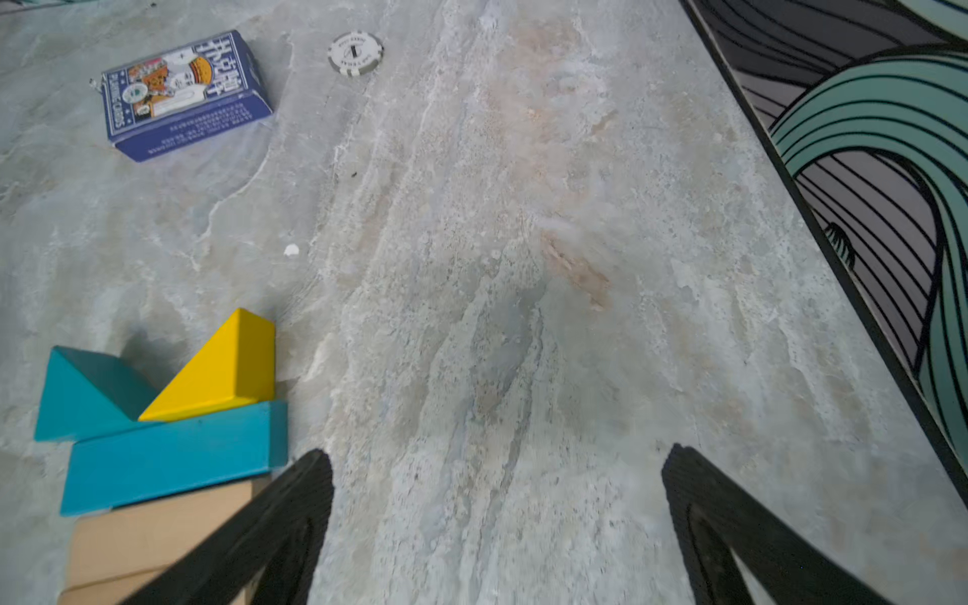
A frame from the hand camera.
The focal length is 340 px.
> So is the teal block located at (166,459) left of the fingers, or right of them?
Should be left.
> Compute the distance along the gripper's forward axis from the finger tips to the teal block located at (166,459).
Roughly 4.4 cm.
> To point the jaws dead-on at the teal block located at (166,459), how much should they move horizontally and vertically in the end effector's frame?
Move 14.9 cm left and 4.2 cm down.
